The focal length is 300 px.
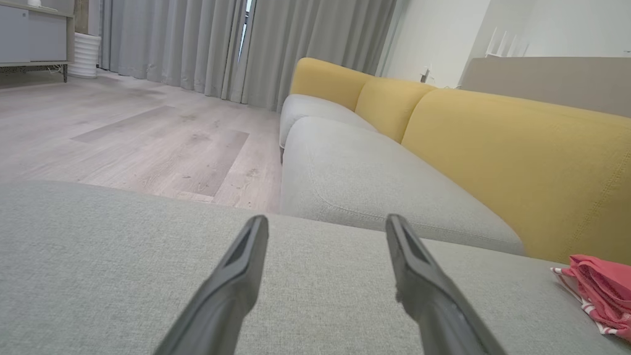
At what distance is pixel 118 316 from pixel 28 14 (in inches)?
101.53

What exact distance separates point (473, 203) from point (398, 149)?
0.49 m

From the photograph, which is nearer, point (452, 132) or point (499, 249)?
point (499, 249)

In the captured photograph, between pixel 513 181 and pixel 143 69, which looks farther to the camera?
pixel 143 69

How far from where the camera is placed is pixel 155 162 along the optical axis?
1.41 meters

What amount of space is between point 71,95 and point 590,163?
273.1cm

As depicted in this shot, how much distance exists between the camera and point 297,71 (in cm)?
276.7

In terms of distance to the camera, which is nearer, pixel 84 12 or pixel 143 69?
pixel 84 12

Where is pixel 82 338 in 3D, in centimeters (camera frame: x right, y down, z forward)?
(-14.8, 10.1, 18.2)

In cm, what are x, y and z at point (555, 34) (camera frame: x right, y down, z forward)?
(123.7, -74.1, 152.3)

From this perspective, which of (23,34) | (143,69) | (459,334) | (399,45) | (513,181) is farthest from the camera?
(143,69)

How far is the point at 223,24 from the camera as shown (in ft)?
10.76

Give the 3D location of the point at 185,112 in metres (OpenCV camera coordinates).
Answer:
(-1.034, -0.519, 2.466)

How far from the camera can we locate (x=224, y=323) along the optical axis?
6.9 cm

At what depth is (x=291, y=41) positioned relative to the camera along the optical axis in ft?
11.18

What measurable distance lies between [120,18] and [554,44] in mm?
3739

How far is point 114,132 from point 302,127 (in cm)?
104.3

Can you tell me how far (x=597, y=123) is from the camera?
0.69m

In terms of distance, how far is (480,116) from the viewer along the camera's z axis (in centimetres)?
109.3

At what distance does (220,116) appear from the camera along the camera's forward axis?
8.594 ft

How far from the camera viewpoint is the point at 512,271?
0.42 m

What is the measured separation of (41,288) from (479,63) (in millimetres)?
1985

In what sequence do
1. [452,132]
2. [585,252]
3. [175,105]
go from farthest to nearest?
[175,105] → [452,132] → [585,252]
